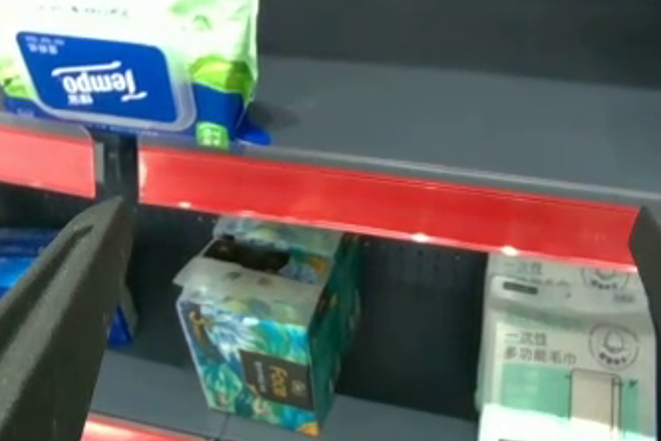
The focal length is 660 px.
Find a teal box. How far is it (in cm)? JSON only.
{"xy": [268, 326], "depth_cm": 55.9}
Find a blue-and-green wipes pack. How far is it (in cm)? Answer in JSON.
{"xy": [108, 46], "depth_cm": 35.9}
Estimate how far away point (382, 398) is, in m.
0.71
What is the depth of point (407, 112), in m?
0.44
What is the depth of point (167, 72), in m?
0.36
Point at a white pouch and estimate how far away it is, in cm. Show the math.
Pixel: (566, 384)
Opposite edges: (478, 384), (656, 393)
Apparent size = √((656 - 478)² + (393 - 384)²) = 178 px
Real size ≈ 16.8 cm
Distance from the camera = focal length · real size / apparent size = 660 · 16.8 / 178 = 62.3 cm
